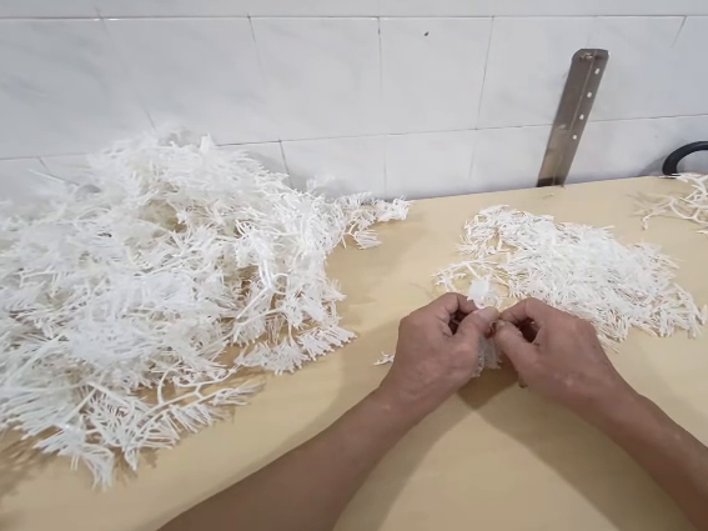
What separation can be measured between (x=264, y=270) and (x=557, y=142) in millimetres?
528

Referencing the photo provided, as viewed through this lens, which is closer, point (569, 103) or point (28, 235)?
point (28, 235)

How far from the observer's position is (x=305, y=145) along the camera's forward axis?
0.558m

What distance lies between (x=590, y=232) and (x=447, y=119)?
30.3cm

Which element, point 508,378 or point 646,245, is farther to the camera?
point 646,245

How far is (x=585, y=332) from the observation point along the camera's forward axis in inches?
13.04

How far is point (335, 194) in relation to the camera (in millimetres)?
625

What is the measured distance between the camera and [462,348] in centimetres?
34.4

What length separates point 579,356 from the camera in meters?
0.319

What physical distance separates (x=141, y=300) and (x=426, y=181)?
45.2 centimetres

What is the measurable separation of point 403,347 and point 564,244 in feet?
0.961

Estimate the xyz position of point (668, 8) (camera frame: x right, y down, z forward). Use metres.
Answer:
(0.439, -0.470, 0.419)

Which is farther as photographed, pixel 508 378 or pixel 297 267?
pixel 297 267

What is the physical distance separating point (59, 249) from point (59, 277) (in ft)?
0.125

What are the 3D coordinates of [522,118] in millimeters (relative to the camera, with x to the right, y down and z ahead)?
(263, -302, 546)

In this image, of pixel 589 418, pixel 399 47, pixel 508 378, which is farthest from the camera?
pixel 399 47

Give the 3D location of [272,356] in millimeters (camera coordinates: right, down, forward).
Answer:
(-74, 111, 430)

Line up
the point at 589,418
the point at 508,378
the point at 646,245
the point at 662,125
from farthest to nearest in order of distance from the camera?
1. the point at 662,125
2. the point at 646,245
3. the point at 508,378
4. the point at 589,418

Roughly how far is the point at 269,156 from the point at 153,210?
183 millimetres

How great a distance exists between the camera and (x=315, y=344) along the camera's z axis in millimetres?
439

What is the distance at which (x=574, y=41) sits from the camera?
1.461ft

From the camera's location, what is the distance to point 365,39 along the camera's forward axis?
42.8cm

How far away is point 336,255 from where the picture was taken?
0.556 meters
